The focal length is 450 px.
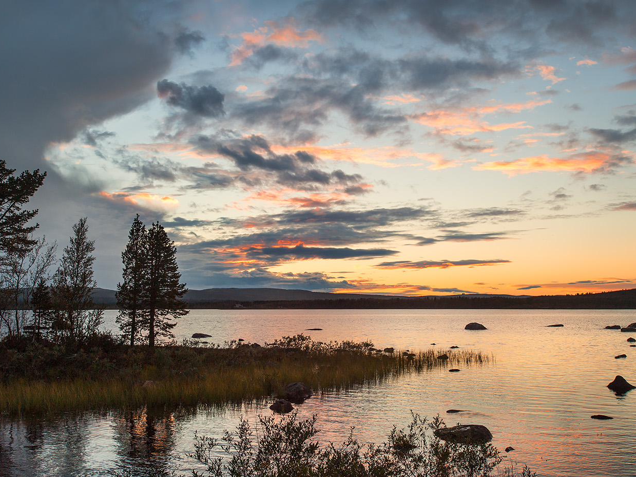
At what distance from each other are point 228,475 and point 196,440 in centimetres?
388

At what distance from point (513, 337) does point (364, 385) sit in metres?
55.6

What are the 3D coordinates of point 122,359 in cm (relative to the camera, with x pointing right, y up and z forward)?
(-1336, -826, 3108)

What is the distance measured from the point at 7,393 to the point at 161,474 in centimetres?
1330

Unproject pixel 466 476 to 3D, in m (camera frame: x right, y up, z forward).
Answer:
(4.00, -6.42, 12.08)

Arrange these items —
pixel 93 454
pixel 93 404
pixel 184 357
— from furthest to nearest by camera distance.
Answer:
pixel 184 357, pixel 93 404, pixel 93 454

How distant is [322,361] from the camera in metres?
38.7

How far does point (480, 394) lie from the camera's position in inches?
1079

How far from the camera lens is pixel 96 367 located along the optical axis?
27380 mm

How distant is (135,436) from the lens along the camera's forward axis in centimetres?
1701

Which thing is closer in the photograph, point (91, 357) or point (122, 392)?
point (122, 392)

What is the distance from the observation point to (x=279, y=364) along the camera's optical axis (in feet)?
116

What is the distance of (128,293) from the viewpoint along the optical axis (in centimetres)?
4863

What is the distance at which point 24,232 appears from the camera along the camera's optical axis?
3854 centimetres

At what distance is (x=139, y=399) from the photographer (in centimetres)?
2252

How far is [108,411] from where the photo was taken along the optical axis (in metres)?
21.0

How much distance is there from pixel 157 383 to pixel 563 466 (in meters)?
19.5

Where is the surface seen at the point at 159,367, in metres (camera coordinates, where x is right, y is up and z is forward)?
(-10.54, -8.64, 30.28)

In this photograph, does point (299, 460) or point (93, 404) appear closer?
point (299, 460)

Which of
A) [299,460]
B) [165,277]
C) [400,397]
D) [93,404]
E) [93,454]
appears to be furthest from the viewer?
[165,277]

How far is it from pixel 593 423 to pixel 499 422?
4.14 metres

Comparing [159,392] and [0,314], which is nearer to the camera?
[159,392]

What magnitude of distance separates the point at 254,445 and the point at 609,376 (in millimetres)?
31014
